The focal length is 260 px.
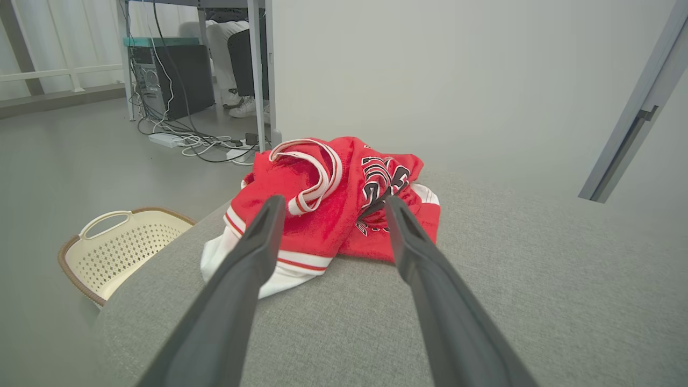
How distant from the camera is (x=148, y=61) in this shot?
1.701 m

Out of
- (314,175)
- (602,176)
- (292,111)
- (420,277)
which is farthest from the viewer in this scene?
(292,111)

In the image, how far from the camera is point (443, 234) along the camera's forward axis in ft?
1.011

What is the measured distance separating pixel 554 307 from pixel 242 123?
7.280 ft

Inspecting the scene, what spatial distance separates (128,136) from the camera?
71.42 inches

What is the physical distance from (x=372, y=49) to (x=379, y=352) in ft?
2.556

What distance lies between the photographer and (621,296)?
0.784 ft

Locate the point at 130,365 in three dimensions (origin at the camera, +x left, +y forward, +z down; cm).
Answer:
(16.6, 19.6, 14.1)

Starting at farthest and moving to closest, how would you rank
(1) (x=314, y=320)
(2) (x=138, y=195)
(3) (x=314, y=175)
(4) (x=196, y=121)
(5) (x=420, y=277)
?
(4) (x=196, y=121) → (2) (x=138, y=195) → (3) (x=314, y=175) → (1) (x=314, y=320) → (5) (x=420, y=277)

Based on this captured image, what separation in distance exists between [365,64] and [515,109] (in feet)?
1.421

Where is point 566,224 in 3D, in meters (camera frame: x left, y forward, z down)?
(-0.296, 0.341, 0.053)

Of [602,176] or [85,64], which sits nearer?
[602,176]

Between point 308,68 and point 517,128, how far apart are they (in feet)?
2.157

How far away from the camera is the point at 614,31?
52.9 cm

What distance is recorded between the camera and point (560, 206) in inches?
15.26

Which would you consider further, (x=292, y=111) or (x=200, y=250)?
(x=292, y=111)

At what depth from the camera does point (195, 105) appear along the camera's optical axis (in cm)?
215.6

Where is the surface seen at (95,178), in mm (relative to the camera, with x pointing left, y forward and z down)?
(1329, 1364, -34)

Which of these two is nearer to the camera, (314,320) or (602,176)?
(314,320)

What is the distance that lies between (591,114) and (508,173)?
8.91 inches

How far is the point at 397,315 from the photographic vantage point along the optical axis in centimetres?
22.3

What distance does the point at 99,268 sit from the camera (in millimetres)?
705

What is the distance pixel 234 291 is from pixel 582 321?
293 mm
